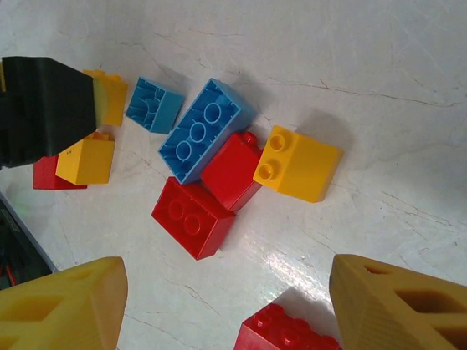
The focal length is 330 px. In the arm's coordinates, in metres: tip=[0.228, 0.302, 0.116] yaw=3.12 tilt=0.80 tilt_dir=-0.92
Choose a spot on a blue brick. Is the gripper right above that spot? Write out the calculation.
Blue brick: at (219, 112)
Going straight down, the gripper lands at: (330, 234)
Error right in the picture ≈ -0.062 m
Error up in the picture ≈ 0.075 m
Picture right, in the arm's axes = (cos(yaw), sin(yaw)) = (cos(3.12), sin(3.12)) = (-1.000, 0.022)
Picture up, in the arm's axes = (-sin(yaw), cos(yaw)) = (-0.022, -1.000)
Move = error right × picture right + error up × picture up = -0.062 × (-1.000, 0.022) + 0.075 × (-0.022, -1.000) = (0.060, -0.076) m
Target = tip + move = (0.228, 0.302) + (0.060, -0.076) = (0.288, 0.226) m
Length of the move = √(0.060² + (-0.076)²) = 0.097 m
Lined up (within 0.02 m)? 0.097 ≥ 0.02, so no
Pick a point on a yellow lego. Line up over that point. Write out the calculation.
Yellow lego: at (297, 165)
Going straight down, the gripper lands at: (330, 234)
Error right in the picture ≈ -0.008 m
Error up in the picture ≈ 0.037 m
Picture right, in the arm's axes = (cos(yaw), sin(yaw)) = (cos(3.12), sin(3.12)) = (-1.000, 0.022)
Picture up, in the arm's axes = (-sin(yaw), cos(yaw)) = (-0.022, -1.000)
Move = error right × picture right + error up × picture up = -0.008 × (-1.000, 0.022) + 0.037 × (-0.022, -1.000) = (0.007, -0.037) m
Target = tip + move = (0.228, 0.302) + (0.007, -0.037) = (0.235, 0.265) m
Length of the move = √(0.007² + (-0.037)²) = 0.038 m
Lined up already (within 0.02 m)? 0.038 ≥ 0.02, so no
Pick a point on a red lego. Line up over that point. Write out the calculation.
Red lego: at (187, 211)
Going straight down, the gripper lands at: (330, 234)
Error right in the picture ≈ -0.083 m
Error up in the picture ≈ 0.012 m
Picture right, in the arm's axes = (cos(yaw), sin(yaw)) = (cos(3.12), sin(3.12)) = (-1.000, 0.022)
Picture up, in the arm's axes = (-sin(yaw), cos(yaw)) = (-0.022, -1.000)
Move = error right × picture right + error up × picture up = -0.083 × (-1.000, 0.022) + 0.012 × (-0.022, -1.000) = (0.083, -0.014) m
Target = tip + move = (0.228, 0.302) + (0.083, -0.014) = (0.311, 0.288) m
Length of the move = √(0.083² + (-0.014)²) = 0.084 m
Lined up already (within 0.02 m)? 0.084 ≥ 0.02, so no
